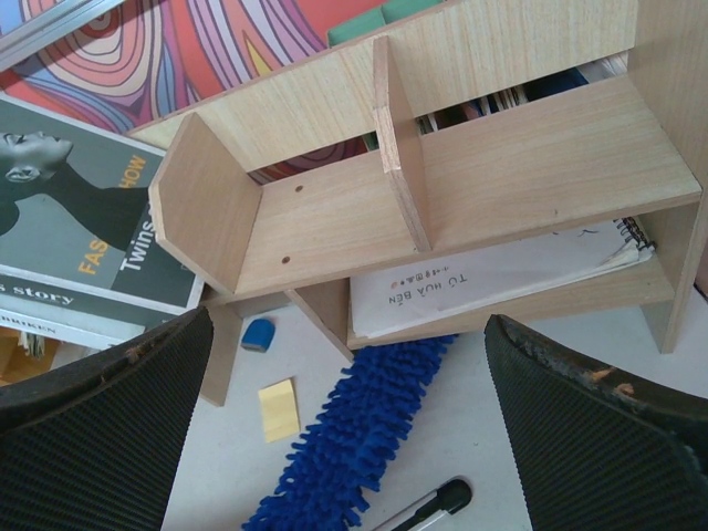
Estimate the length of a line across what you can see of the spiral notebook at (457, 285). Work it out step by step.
True span: about 29.2 cm
Edges: (352, 310), (647, 240)
Span in pixels = sqrt((647 - 352)^2 + (310 - 240)^2) = 303 px
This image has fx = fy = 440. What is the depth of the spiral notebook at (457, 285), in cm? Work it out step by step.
Distance from the camera = focal length * true span / span in pixels = 440 * 29.2 / 303 = 42.4 cm
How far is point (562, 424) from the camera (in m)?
0.097
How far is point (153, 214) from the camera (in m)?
0.346
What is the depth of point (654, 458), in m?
0.068
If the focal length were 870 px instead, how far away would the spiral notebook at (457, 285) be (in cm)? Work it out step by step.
Distance from the camera = focal length * true span / span in pixels = 870 * 29.2 / 303 = 83.8 cm
